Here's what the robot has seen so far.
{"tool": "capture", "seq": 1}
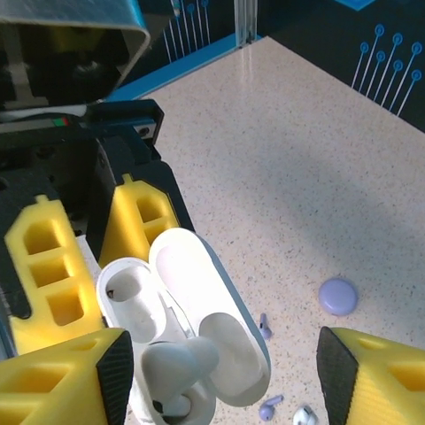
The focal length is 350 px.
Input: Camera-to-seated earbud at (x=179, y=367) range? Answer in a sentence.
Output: Looking through the camera, the seated earbud at (x=179, y=367) is about 0.096m away.
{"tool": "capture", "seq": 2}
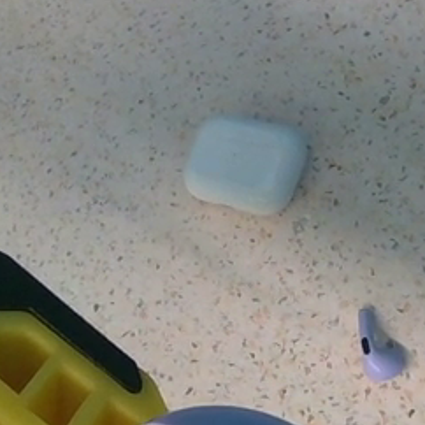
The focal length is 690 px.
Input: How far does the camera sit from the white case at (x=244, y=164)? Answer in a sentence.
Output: The camera is separated from the white case at (x=244, y=164) by 0.326m.
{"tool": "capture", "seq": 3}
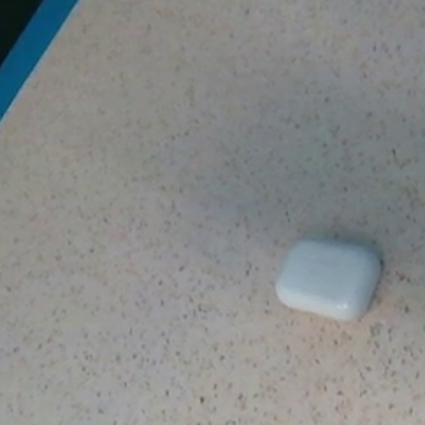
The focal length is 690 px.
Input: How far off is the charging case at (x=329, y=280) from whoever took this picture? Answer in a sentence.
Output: From the viewpoint of this photo, the charging case at (x=329, y=280) is 0.389m away.
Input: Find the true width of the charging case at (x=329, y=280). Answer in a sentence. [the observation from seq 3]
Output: The width across the charging case at (x=329, y=280) works out to 0.057m.
